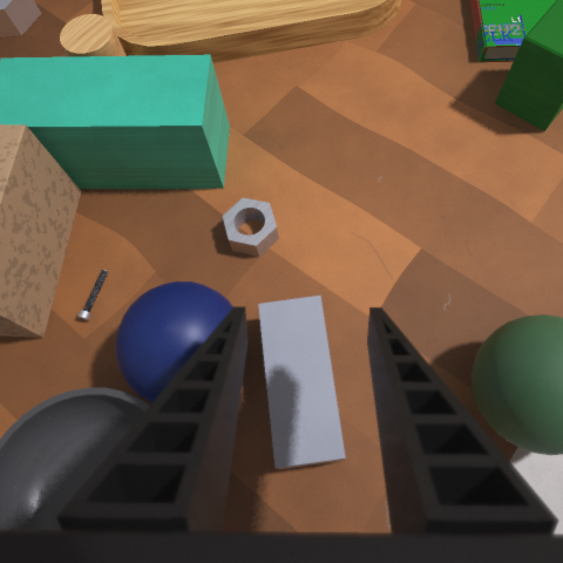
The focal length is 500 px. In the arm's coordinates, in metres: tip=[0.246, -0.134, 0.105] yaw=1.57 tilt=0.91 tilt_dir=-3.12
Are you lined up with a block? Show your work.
Block: at (300, 384)
Spot straight below the gripper: (311, 360)
Offset right in the image ≈ -0.005 m
Offset up in the image ≈ -0.010 m
Image right, in the arm's axes = (cos(yaw), sin(yaw)) = (cos(1.57), sin(1.57)) = (0.001, 1.000)
Image up, in the arm's axes = (-sin(yaw), cos(yaw)) = (-1.000, 0.001)
Move = offset right × image right + offset up × image up = -0.005 × (0.001, 1.000) + (-0.010) × (-1.000, 0.001) = (0.010, -0.005) m
Target = tip + move = (0.246, -0.134) + (0.010, -0.005) = (0.256, -0.139) m
Distance to move = √(0.010² + (-0.005)²) = 0.011 m
Lined up (within 0.02 m)? 0.011 < 0.02, so yes
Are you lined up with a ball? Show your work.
Ball: at (165, 333)
Spot straight below the gripper: (311, 360)
Offset right in the image ≈ -0.056 m
Offset up in the image ≈ 0.004 m
Image right, in the arm's axes = (cos(yaw), sin(yaw)) = (cos(1.57), sin(1.57)) = (0.001, 1.000)
Image up, in the arm's axes = (-sin(yaw), cos(yaw)) = (-1.000, 0.001)
Move = offset right × image right + offset up × image up = -0.056 × (0.001, 1.000) + 0.004 × (-1.000, 0.001) = (-0.004, -0.056) m
Target = tip + move = (0.246, -0.134) + (-0.004, -0.056) = (0.242, -0.190) m
Distance to move = √((-0.004)² + (-0.056)²) = 0.056 m
Lined up (within 0.02 m)? 0.056 ≥ 0.02, so no
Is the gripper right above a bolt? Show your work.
Bolt: at (93, 297)
Spot straight below the gripper: (311, 360)
Offset right in the image ≈ -0.113 m
Offset up in the image ≈ 0.038 m
Image right, in the arm's axes = (cos(yaw), sin(yaw)) = (cos(1.57), sin(1.57)) = (0.001, 1.000)
Image up, in the arm's axes = (-sin(yaw), cos(yaw)) = (-1.000, 0.001)
Move = offset right × image right + offset up × image up = -0.113 × (0.001, 1.000) + 0.038 × (-1.000, 0.001) = (-0.038, -0.113) m
Target = tip + move = (0.246, -0.134) + (-0.038, -0.113) = (0.208, -0.247) m
Distance to move = √((-0.038)² + (-0.113)²) = 0.119 m
Lined up (within 0.02 m)? 0.119 ≥ 0.02, so no
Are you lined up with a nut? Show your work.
Nut: at (244, 216)
Spot straight below the gripper: (311, 360)
Offset right in the image ≈ -0.037 m
Offset up in the image ≈ 0.083 m
Image right, in the arm's axes = (cos(yaw), sin(yaw)) = (cos(1.57), sin(1.57)) = (0.001, 1.000)
Image up, in the arm's axes = (-sin(yaw), cos(yaw)) = (-1.000, 0.001)
Move = offset right × image right + offset up × image up = -0.037 × (0.001, 1.000) + 0.083 × (-1.000, 0.001) = (-0.083, -0.037) m
Target = tip + move = (0.246, -0.134) + (-0.083, -0.037) = (0.163, -0.171) m
Distance to move = √((-0.083)² + (-0.037)²) = 0.091 m
Lined up (within 0.02 m)? 0.091 ≥ 0.02, so no
